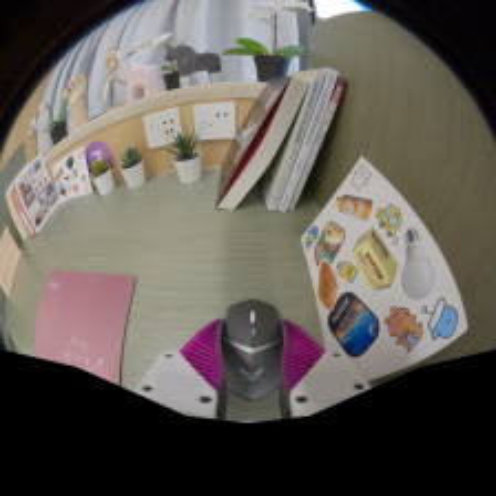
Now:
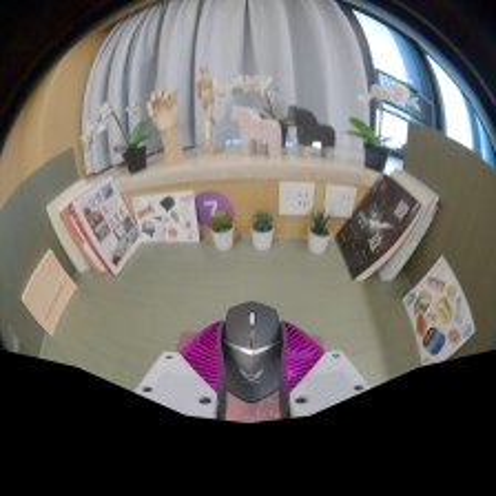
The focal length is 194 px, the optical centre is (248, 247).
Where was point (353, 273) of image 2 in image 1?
[218, 199]
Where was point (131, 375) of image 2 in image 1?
[27, 311]
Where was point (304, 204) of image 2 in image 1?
[171, 132]
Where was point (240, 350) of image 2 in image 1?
moved
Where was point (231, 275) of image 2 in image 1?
[96, 216]
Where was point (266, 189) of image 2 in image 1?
[134, 125]
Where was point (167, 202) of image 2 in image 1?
[70, 162]
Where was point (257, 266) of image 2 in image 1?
[120, 204]
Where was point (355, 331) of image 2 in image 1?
[186, 274]
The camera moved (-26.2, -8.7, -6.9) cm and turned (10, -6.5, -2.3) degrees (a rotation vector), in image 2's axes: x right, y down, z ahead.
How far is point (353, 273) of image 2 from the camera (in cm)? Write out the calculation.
Same point in image 1: (218, 199)
Lens distortion: too large to triangulate
Estimated depth ≈ 41.5 cm
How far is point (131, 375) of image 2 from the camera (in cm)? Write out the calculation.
Same point in image 1: (27, 311)
Lens distortion: too large to triangulate
Estimated depth ≈ 24.7 cm
